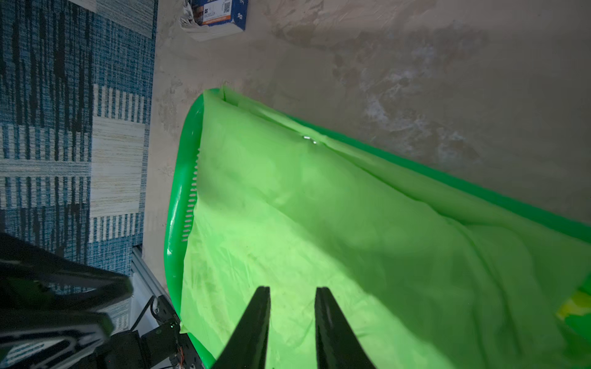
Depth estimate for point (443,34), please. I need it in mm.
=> 173 millimetres.
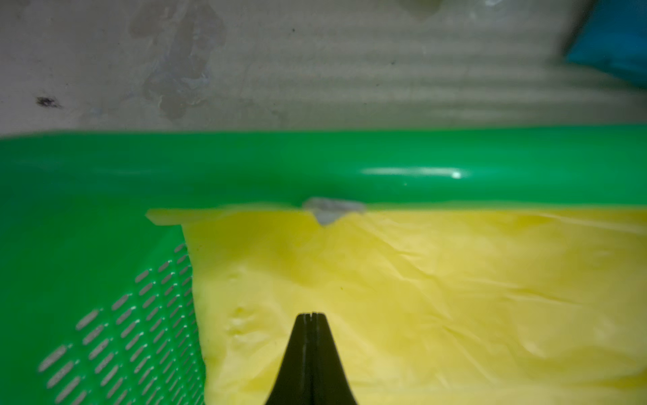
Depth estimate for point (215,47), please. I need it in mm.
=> 115 millimetres.
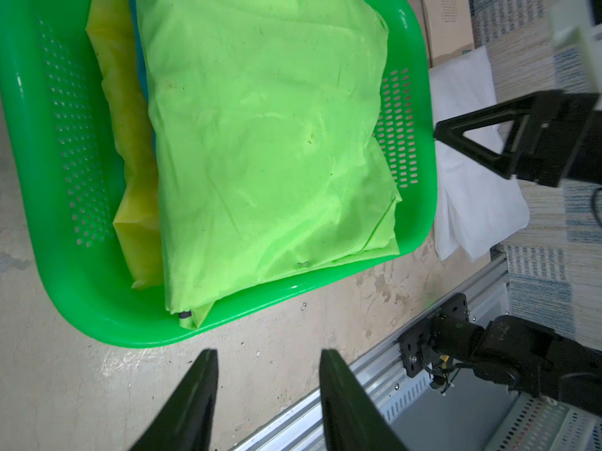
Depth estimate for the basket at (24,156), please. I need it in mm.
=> 112 millimetres.
